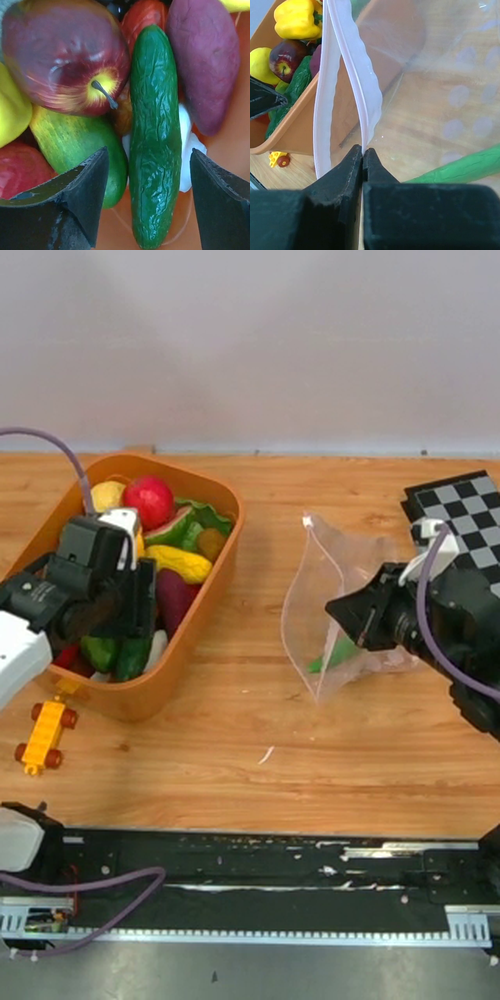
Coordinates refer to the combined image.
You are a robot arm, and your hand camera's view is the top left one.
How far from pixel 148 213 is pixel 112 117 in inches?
3.33

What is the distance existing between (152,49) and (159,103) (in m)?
0.034

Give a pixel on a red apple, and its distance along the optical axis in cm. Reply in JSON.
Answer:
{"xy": [62, 57], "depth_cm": 12.5}

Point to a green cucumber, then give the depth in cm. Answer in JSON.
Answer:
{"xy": [153, 140], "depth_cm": 15.3}

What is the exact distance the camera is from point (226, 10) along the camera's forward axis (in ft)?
0.446

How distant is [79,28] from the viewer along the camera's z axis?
0.125m

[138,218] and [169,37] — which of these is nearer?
[169,37]

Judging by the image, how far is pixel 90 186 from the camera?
10.1 cm

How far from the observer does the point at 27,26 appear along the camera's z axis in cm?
12.4

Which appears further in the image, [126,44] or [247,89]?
[247,89]

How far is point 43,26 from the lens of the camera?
12.3 centimetres

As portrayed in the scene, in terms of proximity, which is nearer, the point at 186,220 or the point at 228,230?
the point at 228,230

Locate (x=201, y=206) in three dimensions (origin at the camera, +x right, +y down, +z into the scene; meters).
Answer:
(0.038, 0.040, 0.107)

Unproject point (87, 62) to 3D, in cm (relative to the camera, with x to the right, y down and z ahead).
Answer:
(-2.0, -3.4, 12.8)

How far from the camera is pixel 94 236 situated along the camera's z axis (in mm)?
111

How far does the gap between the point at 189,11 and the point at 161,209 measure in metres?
0.136

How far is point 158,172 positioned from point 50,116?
0.089 m

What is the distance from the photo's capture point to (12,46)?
0.127 meters

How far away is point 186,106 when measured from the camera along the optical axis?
0.187 metres
